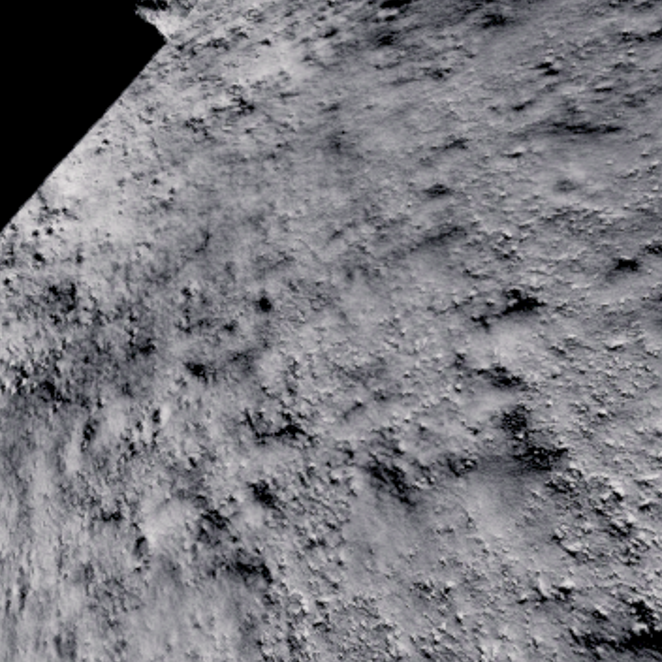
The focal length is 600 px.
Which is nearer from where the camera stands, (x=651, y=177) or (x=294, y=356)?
(x=651, y=177)

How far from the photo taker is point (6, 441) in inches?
624

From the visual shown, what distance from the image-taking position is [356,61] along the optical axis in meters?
15.1

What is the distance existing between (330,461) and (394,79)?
29.3 ft

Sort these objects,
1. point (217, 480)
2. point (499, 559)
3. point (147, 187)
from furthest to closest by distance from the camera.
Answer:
point (147, 187), point (217, 480), point (499, 559)

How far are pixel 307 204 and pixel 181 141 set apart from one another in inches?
347

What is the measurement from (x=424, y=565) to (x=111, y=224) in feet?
53.4

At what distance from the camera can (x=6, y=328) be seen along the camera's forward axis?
19806 mm

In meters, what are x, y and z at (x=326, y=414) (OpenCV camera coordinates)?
(-0.06, 1.28, 9.35)

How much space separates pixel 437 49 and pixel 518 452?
9547mm

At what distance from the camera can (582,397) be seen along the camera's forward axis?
671 cm

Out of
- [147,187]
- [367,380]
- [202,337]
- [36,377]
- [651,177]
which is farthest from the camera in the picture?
[147,187]

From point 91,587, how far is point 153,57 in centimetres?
2451

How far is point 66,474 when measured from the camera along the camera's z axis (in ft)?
43.5

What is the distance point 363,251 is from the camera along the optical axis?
430 inches

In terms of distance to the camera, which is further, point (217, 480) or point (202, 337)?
point (202, 337)

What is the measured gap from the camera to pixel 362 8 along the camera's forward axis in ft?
54.3

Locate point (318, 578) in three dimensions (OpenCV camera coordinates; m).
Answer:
(-0.15, 3.18, 7.83)

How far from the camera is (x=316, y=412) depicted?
31.2 ft

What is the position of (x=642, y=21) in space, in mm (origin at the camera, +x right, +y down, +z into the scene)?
(4826, -4800, 9075)

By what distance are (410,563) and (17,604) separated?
8.62 meters

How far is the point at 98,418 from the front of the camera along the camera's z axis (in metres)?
13.8

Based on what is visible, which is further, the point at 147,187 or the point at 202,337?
the point at 147,187
